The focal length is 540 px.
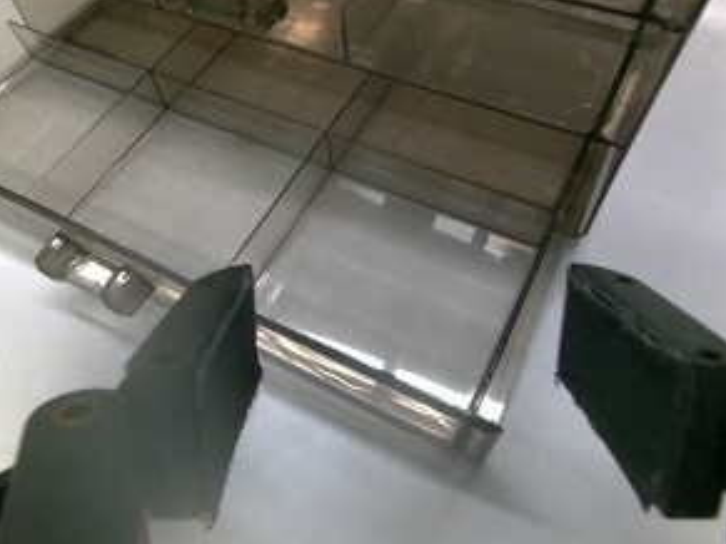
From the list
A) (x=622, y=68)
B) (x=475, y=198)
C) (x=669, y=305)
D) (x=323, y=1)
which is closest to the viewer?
(x=669, y=305)

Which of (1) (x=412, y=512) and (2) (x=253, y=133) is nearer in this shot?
(1) (x=412, y=512)

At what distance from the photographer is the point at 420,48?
143mm

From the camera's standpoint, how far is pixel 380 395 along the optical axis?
0.142 m

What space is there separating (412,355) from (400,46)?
0.083 metres

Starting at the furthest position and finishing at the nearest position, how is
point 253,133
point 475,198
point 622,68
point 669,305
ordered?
point 253,133
point 475,198
point 622,68
point 669,305

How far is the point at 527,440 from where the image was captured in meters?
0.135

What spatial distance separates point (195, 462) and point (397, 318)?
0.302 ft

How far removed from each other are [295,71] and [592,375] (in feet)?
0.533

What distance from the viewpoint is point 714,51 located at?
209mm

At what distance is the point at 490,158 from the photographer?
18.2cm

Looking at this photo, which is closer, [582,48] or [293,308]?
[582,48]

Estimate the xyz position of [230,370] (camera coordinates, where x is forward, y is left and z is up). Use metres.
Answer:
(0.080, 0.020, -0.015)

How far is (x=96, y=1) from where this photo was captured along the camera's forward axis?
9.16 inches

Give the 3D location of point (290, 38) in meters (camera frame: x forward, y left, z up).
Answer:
(0.159, 0.021, 0.069)

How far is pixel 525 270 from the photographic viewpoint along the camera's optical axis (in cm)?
16.0

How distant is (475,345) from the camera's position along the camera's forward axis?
14.8 cm

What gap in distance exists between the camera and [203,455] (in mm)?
69

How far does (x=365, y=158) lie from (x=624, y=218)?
0.280 ft

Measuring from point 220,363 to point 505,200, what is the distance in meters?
0.121

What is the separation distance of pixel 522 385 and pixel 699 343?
7.4 centimetres

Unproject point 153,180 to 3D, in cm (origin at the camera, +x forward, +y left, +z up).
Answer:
(18.6, 7.2, 3.1)
